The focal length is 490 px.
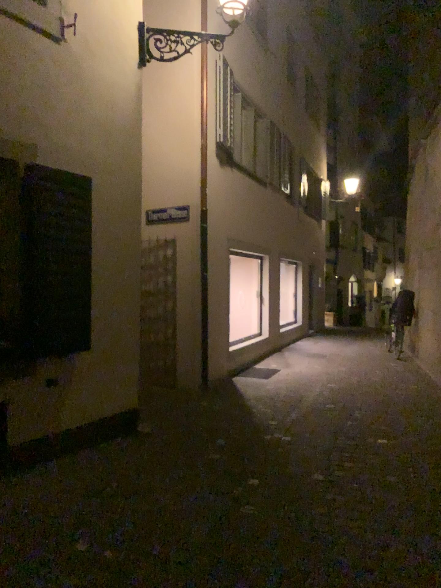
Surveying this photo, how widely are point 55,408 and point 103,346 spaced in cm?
75

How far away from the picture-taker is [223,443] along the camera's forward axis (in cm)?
461

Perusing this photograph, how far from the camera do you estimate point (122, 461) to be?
4082 millimetres

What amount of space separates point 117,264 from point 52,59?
1846mm

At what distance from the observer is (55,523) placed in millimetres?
3096

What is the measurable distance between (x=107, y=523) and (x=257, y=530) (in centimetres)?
94

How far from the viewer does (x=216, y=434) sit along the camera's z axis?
15.9ft

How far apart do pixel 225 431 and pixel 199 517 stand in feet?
5.45

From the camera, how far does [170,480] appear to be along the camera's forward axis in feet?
12.4

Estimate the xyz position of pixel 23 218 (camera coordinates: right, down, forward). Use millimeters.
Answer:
(-1549, -547, 3883)

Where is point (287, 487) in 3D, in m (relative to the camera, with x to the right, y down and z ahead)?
(0.50, 1.49, 3.68)

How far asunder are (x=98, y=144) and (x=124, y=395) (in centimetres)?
243

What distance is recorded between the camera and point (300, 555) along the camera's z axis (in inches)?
110

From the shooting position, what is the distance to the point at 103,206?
4.63 meters

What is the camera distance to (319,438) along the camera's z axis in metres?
4.79

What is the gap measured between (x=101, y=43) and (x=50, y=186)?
63.9 inches

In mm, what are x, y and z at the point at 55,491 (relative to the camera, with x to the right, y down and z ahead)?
(-1169, 1451, 3504)

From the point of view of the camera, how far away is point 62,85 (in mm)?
4137
